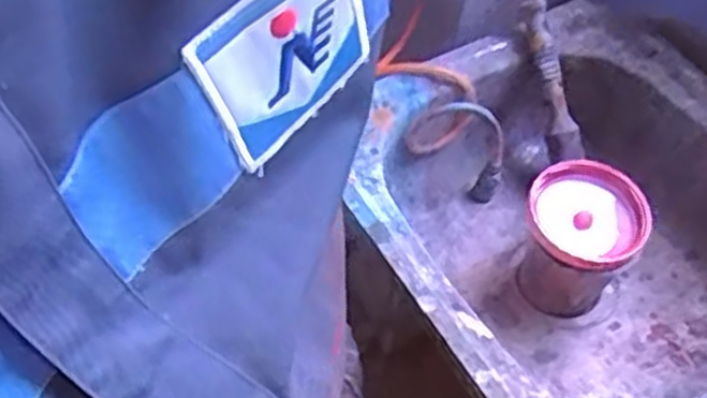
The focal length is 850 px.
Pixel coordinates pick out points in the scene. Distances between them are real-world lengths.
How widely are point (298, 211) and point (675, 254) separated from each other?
0.651 metres

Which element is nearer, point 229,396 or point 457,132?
point 229,396

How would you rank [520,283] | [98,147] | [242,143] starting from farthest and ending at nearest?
[520,283] > [242,143] > [98,147]

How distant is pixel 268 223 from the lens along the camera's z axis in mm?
310

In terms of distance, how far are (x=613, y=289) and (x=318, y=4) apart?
65.7 cm

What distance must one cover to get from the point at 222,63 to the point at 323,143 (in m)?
0.070

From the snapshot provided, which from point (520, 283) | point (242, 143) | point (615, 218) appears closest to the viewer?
point (242, 143)

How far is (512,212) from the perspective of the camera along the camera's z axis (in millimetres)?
899

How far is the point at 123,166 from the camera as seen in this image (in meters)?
0.261

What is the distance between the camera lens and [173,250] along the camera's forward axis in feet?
0.931

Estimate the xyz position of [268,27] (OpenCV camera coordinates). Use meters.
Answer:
(-0.026, -0.053, 0.261)

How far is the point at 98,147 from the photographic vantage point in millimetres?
254

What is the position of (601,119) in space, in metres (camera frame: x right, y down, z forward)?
(0.266, -0.085, 0.938)

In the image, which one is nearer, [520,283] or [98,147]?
[98,147]

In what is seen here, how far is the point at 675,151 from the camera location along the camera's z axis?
871 mm

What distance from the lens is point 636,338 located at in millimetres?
815

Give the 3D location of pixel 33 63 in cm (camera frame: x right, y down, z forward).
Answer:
(-8.1, -3.4, 21.2)

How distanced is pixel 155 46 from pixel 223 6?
2.3 cm

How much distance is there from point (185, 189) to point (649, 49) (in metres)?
0.717

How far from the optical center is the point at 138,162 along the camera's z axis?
262 millimetres

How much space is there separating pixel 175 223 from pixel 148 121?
40mm

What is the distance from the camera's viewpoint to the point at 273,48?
0.880 feet

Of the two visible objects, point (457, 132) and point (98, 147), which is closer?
point (98, 147)
